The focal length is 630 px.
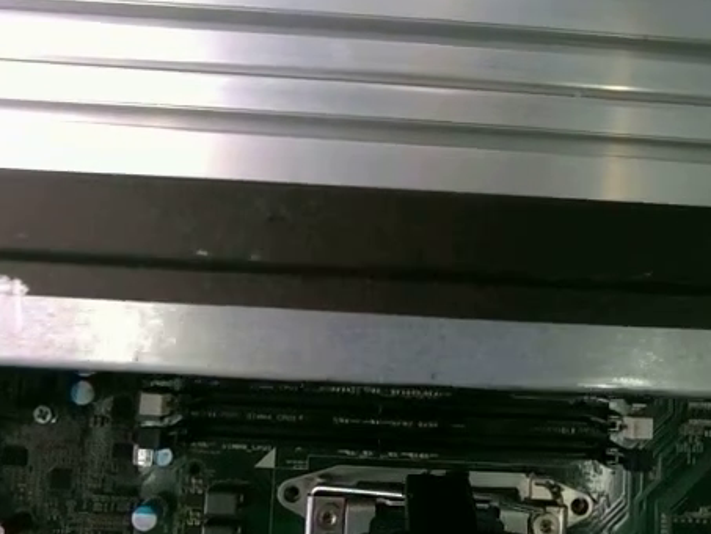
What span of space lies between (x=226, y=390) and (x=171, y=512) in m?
0.044

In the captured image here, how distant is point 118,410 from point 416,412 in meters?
0.097

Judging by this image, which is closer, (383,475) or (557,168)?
(383,475)

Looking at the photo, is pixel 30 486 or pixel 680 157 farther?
pixel 680 157

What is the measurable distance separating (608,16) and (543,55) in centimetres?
3.0

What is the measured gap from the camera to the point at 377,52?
237 mm

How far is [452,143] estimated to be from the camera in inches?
9.28

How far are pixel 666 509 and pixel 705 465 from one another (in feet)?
0.065

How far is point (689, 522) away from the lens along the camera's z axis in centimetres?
19.9

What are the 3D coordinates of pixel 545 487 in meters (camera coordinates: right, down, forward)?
(0.062, 0.072, 0.199)

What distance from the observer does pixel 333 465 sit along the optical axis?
0.670 ft

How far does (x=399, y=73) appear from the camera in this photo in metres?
0.236

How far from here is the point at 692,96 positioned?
23.1 centimetres

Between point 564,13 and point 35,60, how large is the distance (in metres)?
0.203

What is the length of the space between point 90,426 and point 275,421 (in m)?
0.060

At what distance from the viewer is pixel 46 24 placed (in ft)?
0.794

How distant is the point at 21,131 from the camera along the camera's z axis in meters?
0.240

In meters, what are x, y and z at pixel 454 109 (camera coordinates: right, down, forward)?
(0.038, -0.060, 0.235)

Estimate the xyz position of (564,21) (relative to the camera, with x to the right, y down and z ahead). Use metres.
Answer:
(0.081, -0.095, 0.234)

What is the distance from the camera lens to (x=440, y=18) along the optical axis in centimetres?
23.6
